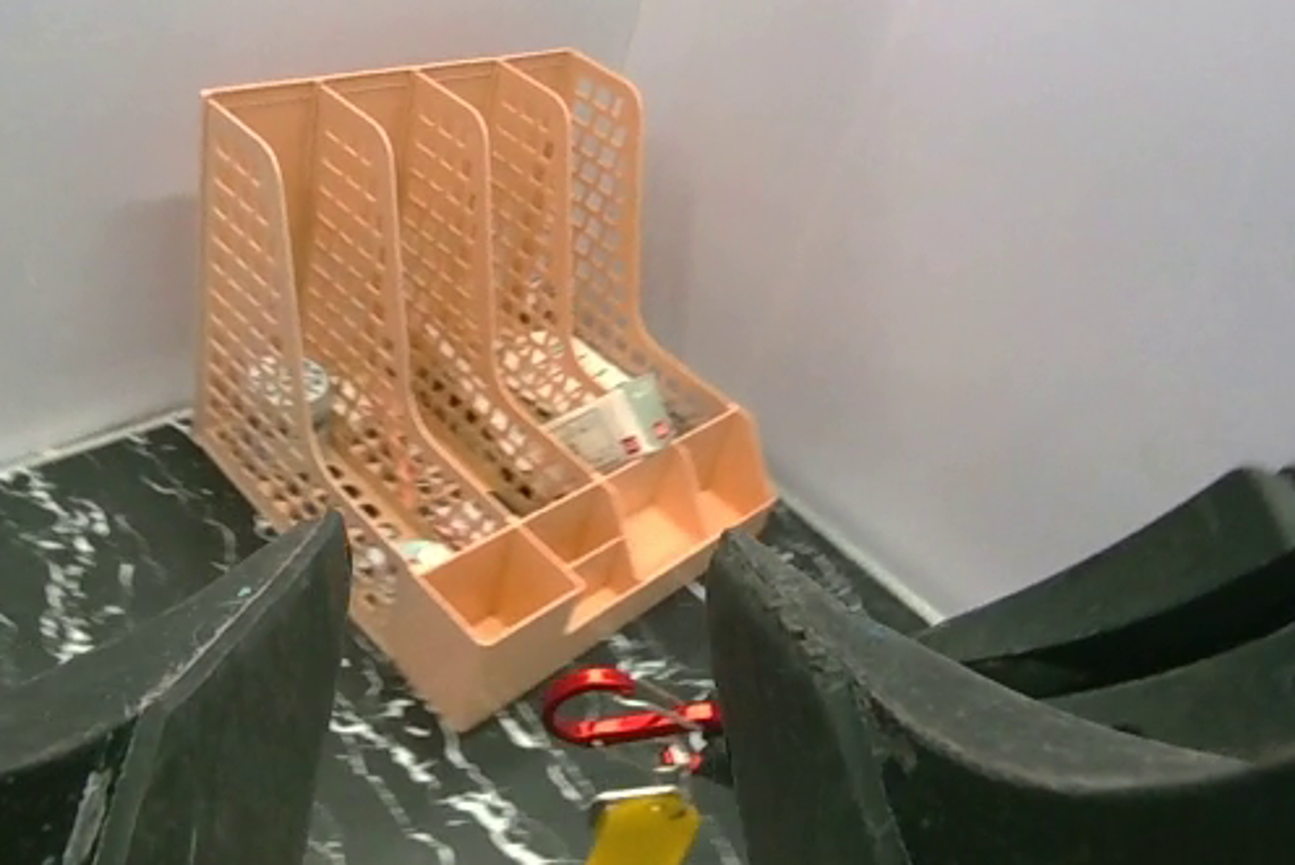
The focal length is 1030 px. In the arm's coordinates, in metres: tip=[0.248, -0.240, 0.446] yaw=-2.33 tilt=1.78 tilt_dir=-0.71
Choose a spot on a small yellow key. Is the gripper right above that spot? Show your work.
Small yellow key: pixel (643, 827)
Spot straight below the gripper: below the image
Offset right in the image ≈ 0.054 m
Offset up in the image ≈ 0.021 m
Image right, in the arm's axes = (cos(yaw), sin(yaw)) = (cos(-2.33), sin(-2.33)) = (-0.688, -0.725)
Image up, in the arm's axes = (-sin(yaw), cos(yaw)) = (0.725, -0.688)
Move = offset right × image right + offset up × image up = 0.054 × (-0.688, -0.725) + 0.021 × (0.725, -0.688) = (-0.022, -0.054) m
Target = tip + move = (0.248, -0.240) + (-0.022, -0.054) = (0.226, -0.294) m
Length of the move = √((-0.022)² + (-0.054)²) = 0.058 m
Lined up (within 0.02 m)? 0.058 ≥ 0.02, so no
